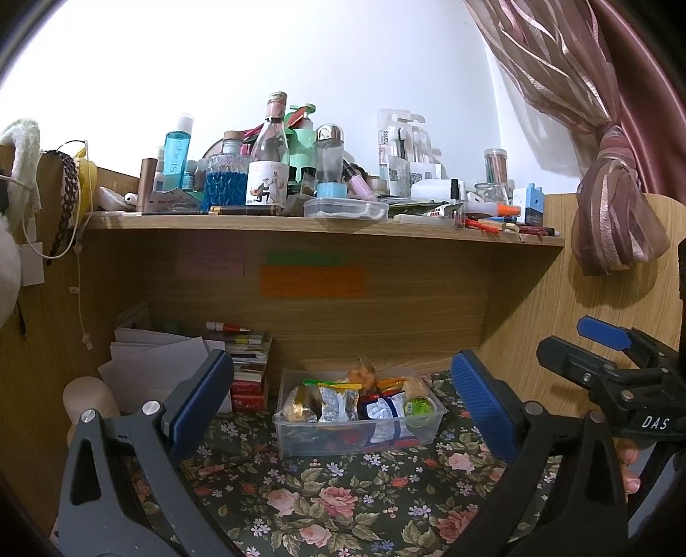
The blue-and-white pouch seen at <382, 407> — depth? Reply in plain English. Answer: Maybe 14.8 inches.
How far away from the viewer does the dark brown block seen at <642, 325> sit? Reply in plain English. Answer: I can't find the dark brown block in this picture.
I wonder if the surface at <529, 247> is further away from the camera than the surface at <414, 474>. Answer yes or no. Answer: yes
